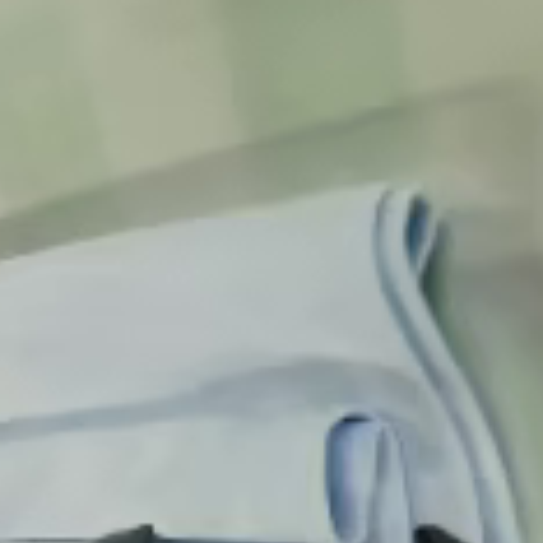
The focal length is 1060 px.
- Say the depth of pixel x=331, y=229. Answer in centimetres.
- 21.8 cm
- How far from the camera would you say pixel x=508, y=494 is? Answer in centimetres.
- 20.9 cm
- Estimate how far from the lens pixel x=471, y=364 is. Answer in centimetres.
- 20.8 cm
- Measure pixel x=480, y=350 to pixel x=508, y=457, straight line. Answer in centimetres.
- 2.2 cm
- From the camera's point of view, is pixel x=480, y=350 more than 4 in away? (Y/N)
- Y
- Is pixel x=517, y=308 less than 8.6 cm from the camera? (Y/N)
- N
